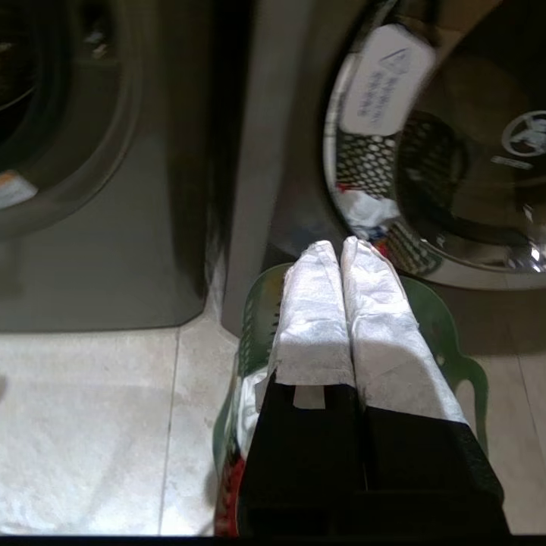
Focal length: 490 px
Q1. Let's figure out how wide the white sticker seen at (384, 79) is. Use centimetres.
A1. 5.7

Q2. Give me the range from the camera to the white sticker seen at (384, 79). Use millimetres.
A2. 393

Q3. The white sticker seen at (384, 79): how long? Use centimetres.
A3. 9.6

